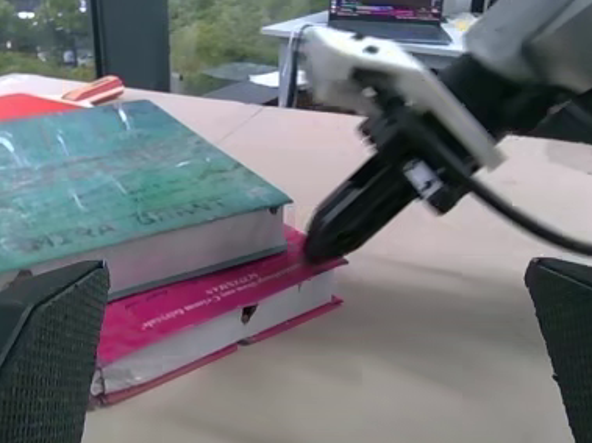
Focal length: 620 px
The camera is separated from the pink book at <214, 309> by 31 centimeters.
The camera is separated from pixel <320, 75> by 32 centimeters.
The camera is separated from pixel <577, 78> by 31 centimeters.
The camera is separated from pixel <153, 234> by 31 centimeters.
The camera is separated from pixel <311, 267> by 35 centimeters.
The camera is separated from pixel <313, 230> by 36 centimeters.
